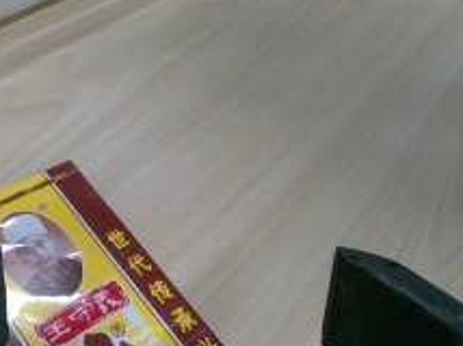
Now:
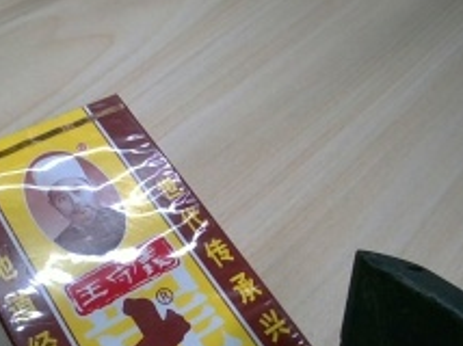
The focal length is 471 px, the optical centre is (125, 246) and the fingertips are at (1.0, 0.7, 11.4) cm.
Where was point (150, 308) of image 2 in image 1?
[107, 340]
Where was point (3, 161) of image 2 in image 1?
out of view
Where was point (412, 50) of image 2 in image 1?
[316, 111]
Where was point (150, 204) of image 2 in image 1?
[102, 253]
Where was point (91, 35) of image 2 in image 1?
[45, 104]
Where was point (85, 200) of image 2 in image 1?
[48, 252]
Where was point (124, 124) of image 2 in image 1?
[77, 185]
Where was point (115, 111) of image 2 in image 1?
[70, 175]
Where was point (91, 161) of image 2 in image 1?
[51, 218]
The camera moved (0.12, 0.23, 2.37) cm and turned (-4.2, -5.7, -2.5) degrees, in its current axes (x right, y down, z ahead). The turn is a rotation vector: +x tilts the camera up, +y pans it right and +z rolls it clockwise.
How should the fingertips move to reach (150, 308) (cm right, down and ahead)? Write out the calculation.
Same point in image 1: (107, 340)
Lens distortion: small
Without the rotation = (107, 340) rotated by (4.2, 5.7, 2.5) degrees = (151, 305)
Parallax in y = 305 - 308 = -3 px, too small to triangulate
Depth by eye ~ 10.8 cm
Right of the camera = (x - centre x) * depth / focal length = (150 - 125) * 10.8 / 471 = 0.6 cm
Down from the camera = (y - centre y) * depth / focal length = (308 - 246) * 10.8 / 471 = 1.4 cm
From the fingertips = (right, down, depth) - fingertips = (0.6, 1.4, 10.8) - (1.0, 0.7, 11.4) = (-0.4, 0.7, -0.6) cm
If I closed now, would that point be between the fingertips? yes
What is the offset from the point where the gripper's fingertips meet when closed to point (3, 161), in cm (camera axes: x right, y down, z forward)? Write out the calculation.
Same point in image 1: out of view, so can't triangulate
Depth by eye ~ 12.3 cm
Right of the camera = (x - centre x) * depth / focal length = (3 - 125) * 12.3 / 471 = -3.2 cm
Down from the camera = (y - centre y) * depth / focal length = (161 - 246) * 12.3 / 471 = -2.2 cm
From the fingertips = (right, down, depth) - fingertips = (-3.2, -2.2, 12.3) - (1.0, 0.7, 11.4) = (-4.2, -2.9, 0.9) cm
If I closed now, would that point be between the fingertips? no
